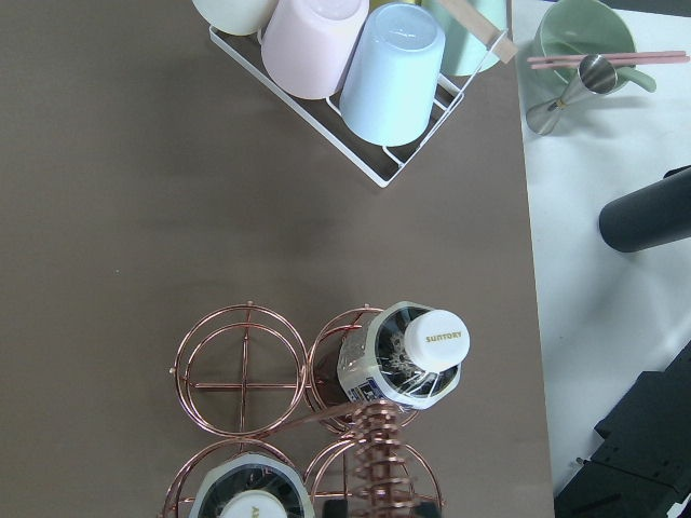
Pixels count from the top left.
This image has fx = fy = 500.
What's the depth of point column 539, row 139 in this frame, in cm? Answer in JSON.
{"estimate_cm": 64.5}
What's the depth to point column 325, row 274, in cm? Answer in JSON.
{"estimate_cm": 46.9}
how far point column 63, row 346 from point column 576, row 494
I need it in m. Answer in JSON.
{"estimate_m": 0.509}
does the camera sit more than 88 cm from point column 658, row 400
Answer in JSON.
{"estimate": false}
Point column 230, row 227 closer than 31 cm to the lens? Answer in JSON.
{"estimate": false}
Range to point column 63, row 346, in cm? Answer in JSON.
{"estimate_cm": 42.0}
